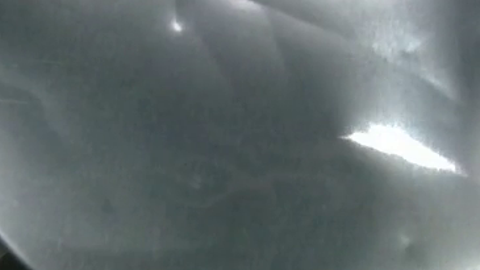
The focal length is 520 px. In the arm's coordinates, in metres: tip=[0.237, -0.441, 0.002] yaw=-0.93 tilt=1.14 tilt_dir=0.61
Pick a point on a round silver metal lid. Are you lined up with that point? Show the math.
Round silver metal lid: at (264, 40)
Going straight down, the gripper lands at: (238, 167)
Offset right in the image: about -0.002 m
Offset up in the image: about 0.002 m
Image right, in the arm's axes = (cos(yaw), sin(yaw)) = (cos(-0.93), sin(-0.93)) = (0.598, -0.802)
Image up, in the arm's axes = (-sin(yaw), cos(yaw)) = (0.802, 0.598)
Move = offset right * image right + offset up * image up = -0.002 * (0.598, -0.802) + 0.002 * (0.802, 0.598) = (0.000, 0.003) m
New position = tip + move = (0.237, -0.441) + (0.000, 0.003) = (0.237, -0.438) m
Length of the move = sqrt(0.000^2 + 0.003^2) = 0.003 m
Lined up (within 0.02 m)? 0.003 < 0.02, so yes
